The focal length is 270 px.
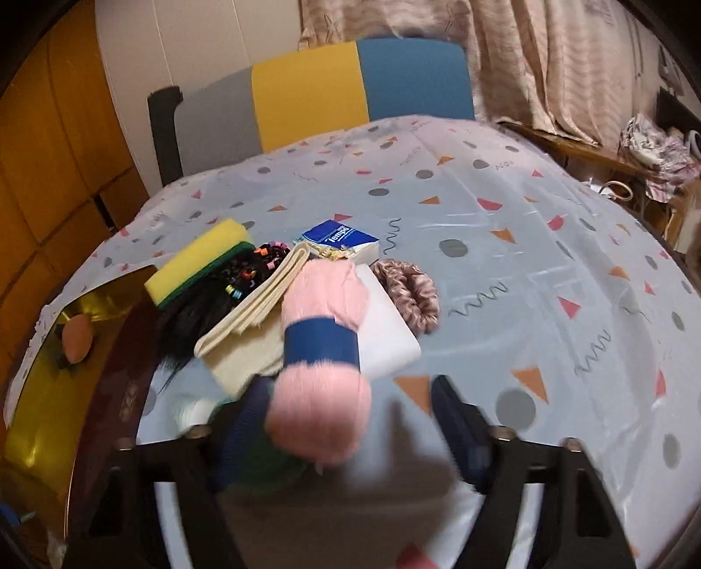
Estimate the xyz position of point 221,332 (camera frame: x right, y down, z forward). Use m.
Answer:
(-0.076, 0.016, 0.149)

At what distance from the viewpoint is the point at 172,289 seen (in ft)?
0.65

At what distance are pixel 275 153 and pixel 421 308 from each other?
0.81 metres

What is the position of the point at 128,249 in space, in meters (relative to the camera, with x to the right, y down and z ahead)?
(-0.468, -0.120, 0.422)

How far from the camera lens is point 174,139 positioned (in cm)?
81.1

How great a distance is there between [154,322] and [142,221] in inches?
19.82

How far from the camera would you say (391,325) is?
0.580 ft

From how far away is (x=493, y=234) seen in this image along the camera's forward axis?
0.878ft

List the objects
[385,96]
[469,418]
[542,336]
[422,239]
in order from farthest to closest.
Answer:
1. [385,96]
2. [422,239]
3. [542,336]
4. [469,418]

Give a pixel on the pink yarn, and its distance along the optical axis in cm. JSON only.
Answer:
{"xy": [322, 372], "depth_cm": 12.7}

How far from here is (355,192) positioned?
0.38 metres

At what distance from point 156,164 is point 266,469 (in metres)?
1.61

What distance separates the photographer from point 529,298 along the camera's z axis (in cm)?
20.2

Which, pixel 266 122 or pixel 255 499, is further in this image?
pixel 266 122

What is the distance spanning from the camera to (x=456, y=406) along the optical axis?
0.284 feet

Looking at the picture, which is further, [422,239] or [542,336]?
[422,239]

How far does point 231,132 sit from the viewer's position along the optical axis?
762 millimetres

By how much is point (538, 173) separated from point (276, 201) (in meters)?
0.47
